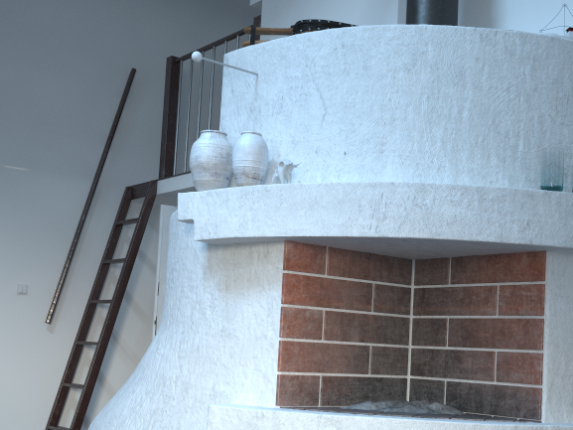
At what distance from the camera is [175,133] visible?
7321 millimetres

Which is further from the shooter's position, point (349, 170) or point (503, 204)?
point (349, 170)

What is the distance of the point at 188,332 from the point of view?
4.20 metres

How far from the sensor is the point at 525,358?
3.63 m

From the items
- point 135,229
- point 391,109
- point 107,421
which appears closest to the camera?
point 391,109

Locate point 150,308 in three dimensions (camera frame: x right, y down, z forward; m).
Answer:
(-1.19, 0.82, 7.73)

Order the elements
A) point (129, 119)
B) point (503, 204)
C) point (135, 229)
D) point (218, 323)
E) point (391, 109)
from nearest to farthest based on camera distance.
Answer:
point (503, 204)
point (391, 109)
point (218, 323)
point (135, 229)
point (129, 119)

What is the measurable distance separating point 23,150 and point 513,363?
4.81 meters

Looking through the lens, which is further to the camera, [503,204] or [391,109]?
[391,109]

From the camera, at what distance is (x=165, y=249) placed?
7156 mm

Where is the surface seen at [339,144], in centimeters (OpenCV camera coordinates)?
(23, -30, 380)

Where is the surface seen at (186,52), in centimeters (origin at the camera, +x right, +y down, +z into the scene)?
(-91, -147, 820)

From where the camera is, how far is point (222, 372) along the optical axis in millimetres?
3938

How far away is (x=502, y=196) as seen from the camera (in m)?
3.50

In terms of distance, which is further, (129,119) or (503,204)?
(129,119)

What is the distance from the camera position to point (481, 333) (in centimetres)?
384

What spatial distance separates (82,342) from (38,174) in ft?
4.59

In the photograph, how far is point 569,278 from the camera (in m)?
3.64

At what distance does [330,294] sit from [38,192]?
403cm

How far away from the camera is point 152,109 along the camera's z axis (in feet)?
26.0

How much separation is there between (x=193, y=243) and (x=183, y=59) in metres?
3.31

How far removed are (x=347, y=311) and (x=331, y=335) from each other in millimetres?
146

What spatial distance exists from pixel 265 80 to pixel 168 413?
5.30 feet
